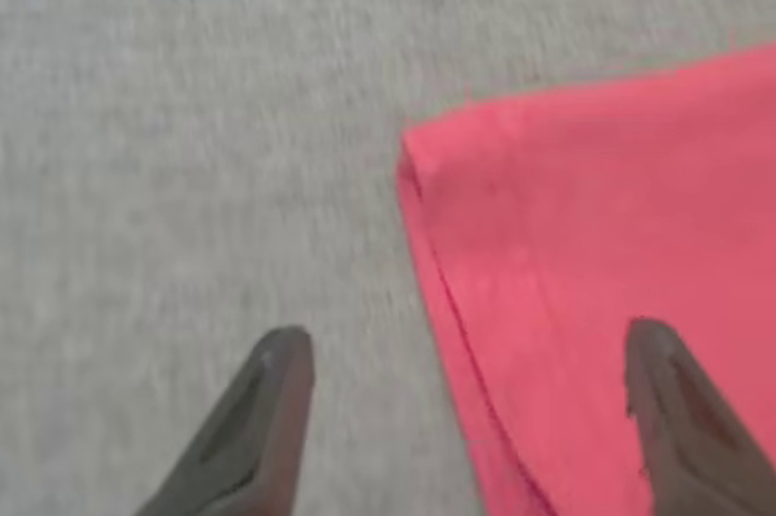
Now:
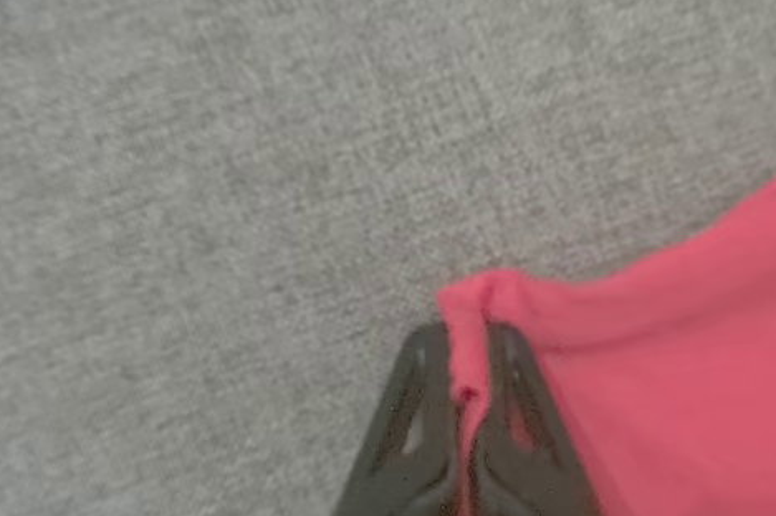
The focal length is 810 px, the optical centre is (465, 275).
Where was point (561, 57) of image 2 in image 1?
out of view
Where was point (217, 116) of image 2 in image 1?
out of view
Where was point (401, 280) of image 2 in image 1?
[481, 72]
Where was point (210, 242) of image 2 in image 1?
[373, 26]
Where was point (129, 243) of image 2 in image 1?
[325, 16]
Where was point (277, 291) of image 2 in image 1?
[407, 61]
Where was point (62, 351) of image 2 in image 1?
[270, 65]
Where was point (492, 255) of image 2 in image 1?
[536, 70]
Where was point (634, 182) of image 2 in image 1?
[622, 51]
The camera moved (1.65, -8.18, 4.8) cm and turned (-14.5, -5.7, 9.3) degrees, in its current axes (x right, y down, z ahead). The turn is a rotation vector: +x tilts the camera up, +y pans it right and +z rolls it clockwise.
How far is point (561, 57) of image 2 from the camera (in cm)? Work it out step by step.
Same point in image 1: out of view, so can't triangulate
Depth ≈ 9.9 cm
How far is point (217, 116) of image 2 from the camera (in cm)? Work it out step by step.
Same point in image 1: out of view, so can't triangulate
Depth ≈ 9.7 cm
